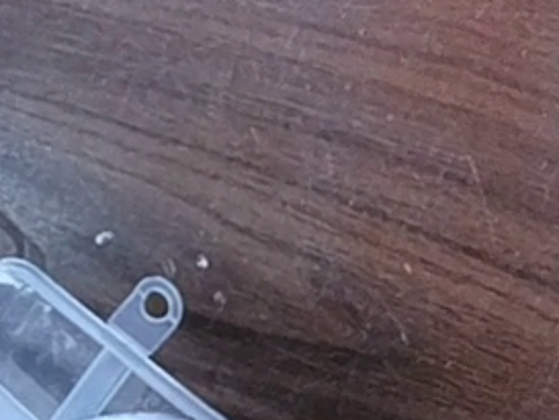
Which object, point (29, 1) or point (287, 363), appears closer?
point (287, 363)

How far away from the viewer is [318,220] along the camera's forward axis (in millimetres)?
135

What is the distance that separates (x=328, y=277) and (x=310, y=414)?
2.6cm

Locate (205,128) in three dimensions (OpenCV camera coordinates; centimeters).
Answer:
(-1.5, -1.7, 14.3)

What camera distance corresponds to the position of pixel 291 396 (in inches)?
5.00

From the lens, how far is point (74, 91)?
0.149 meters

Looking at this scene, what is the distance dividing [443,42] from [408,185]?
33 mm

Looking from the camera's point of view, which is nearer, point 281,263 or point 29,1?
point 281,263

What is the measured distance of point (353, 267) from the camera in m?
0.132

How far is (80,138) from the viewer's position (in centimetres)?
14.5

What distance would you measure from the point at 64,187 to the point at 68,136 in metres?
0.012

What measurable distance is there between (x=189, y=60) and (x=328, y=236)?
0.049 meters

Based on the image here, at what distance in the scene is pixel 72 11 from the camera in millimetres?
154

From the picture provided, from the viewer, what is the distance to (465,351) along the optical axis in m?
0.126

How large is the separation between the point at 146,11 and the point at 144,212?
47 millimetres

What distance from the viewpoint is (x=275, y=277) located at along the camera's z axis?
0.133 m

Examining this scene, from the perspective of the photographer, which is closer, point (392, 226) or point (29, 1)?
point (392, 226)

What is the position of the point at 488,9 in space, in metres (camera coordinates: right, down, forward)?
(0.046, -0.043, 0.143)

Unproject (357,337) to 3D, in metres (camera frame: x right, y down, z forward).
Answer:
(0.015, 0.023, 0.128)

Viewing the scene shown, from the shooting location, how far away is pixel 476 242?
0.429 feet
